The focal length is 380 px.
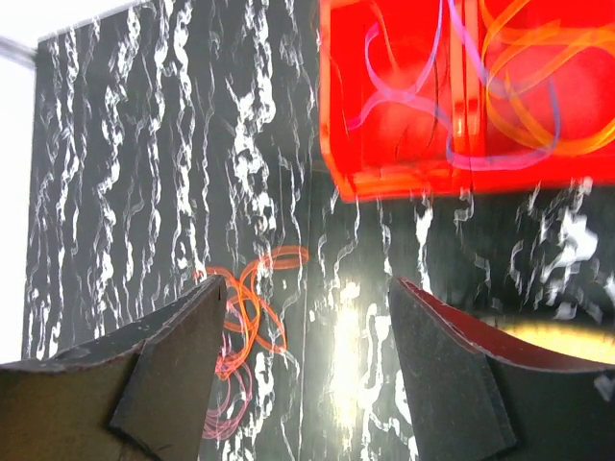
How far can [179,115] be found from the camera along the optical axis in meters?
0.52

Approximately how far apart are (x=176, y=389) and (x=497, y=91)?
14.04 inches

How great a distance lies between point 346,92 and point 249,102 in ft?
0.51

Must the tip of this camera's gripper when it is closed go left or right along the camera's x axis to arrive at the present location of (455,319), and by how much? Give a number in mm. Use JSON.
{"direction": "right", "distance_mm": 39}

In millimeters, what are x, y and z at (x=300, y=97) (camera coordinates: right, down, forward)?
(-13, -159, 435)

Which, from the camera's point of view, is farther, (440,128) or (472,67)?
(440,128)

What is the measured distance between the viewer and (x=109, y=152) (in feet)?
1.94

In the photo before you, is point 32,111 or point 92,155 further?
point 32,111

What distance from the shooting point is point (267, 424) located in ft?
1.44

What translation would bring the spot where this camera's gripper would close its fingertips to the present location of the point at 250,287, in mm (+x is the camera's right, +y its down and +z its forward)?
(-72, 45, 308)

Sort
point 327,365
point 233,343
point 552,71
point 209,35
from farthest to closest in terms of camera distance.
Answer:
point 209,35 → point 233,343 → point 327,365 → point 552,71

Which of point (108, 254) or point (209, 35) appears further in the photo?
point (108, 254)

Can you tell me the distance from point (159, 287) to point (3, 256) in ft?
1.33

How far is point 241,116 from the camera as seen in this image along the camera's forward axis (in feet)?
1.55

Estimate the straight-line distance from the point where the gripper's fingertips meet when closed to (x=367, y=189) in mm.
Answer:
223

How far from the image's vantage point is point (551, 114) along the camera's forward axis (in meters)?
0.32

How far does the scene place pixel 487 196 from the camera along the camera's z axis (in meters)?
0.34

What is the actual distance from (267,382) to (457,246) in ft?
0.87

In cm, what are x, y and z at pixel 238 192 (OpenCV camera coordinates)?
(-9.1, -5.3, 47.1)

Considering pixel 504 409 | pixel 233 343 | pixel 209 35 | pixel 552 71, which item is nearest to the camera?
pixel 504 409

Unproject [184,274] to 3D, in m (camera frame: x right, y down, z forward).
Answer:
(-0.172, 0.054, 0.508)

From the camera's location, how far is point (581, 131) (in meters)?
0.31

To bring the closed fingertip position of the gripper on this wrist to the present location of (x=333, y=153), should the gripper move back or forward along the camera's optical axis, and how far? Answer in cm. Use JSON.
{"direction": "forward", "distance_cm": 18.8}

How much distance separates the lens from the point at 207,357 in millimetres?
119

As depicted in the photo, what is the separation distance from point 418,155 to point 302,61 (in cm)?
18.3

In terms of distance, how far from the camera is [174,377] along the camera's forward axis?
0.302 feet

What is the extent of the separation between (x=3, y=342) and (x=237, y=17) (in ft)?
2.35
